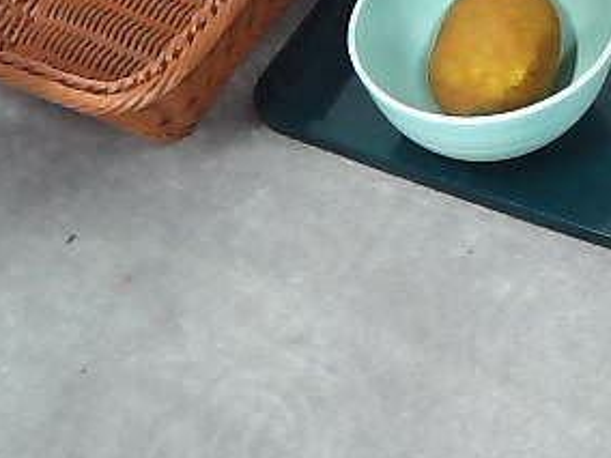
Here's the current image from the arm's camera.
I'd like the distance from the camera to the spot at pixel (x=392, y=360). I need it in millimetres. That's 402 millimetres.
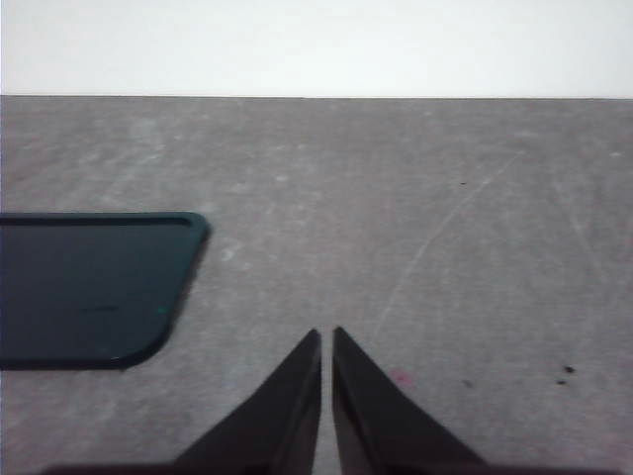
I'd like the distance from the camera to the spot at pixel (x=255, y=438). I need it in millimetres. That's 73 millimetres.
